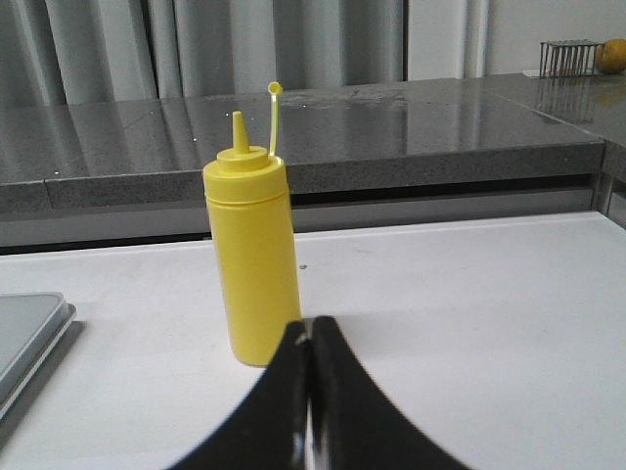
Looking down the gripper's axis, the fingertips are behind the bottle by 9 inches.
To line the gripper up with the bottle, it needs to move 2 inches left.
